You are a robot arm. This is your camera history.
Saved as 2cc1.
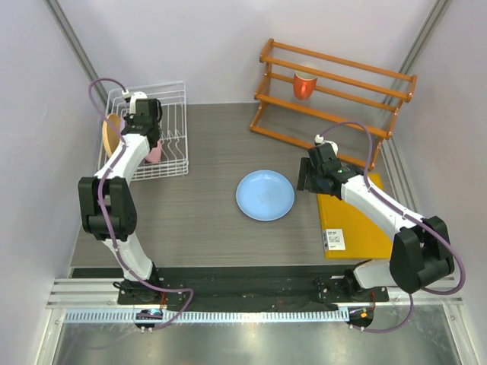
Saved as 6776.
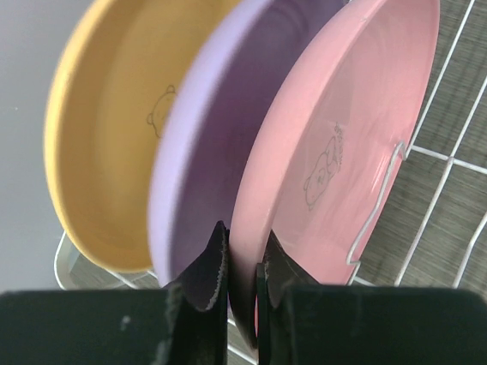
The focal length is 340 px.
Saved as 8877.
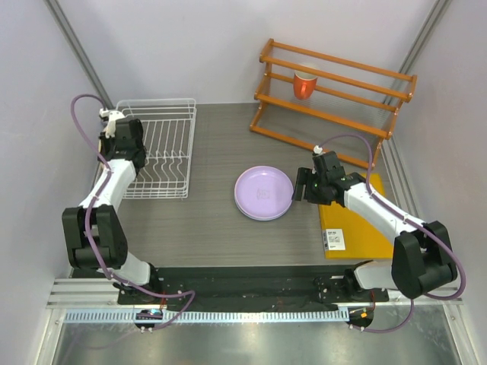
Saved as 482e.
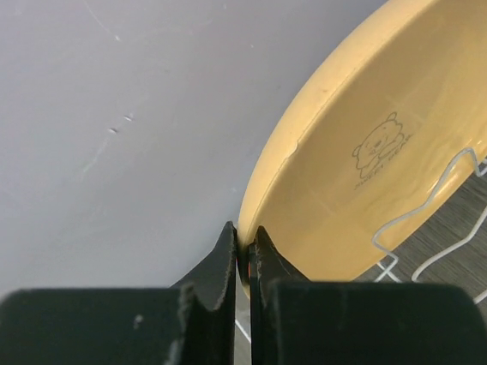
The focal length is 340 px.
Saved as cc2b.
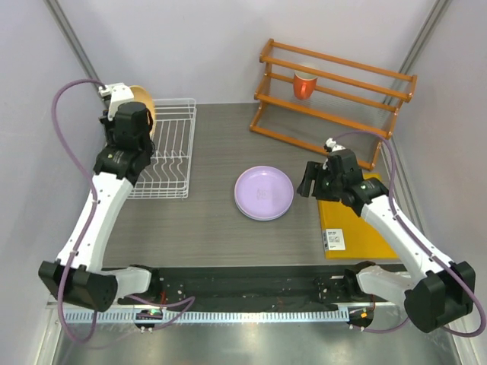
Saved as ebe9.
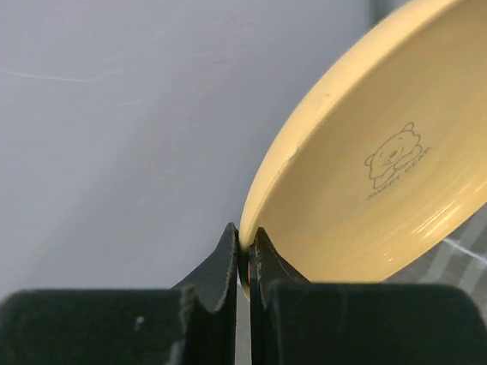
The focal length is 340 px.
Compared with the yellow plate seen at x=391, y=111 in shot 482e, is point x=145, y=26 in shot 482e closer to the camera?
No
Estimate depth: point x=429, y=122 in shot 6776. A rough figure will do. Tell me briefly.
It's 27 cm away.
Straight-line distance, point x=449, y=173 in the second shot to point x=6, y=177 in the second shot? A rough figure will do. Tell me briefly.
About 36 cm, straight-line.
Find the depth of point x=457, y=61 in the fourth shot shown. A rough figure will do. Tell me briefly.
I'd say 15 cm.
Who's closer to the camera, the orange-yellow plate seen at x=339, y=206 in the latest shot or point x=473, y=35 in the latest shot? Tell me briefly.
Should be point x=473, y=35 in the latest shot.
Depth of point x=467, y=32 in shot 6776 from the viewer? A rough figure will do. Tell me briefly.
It's about 26 cm away.
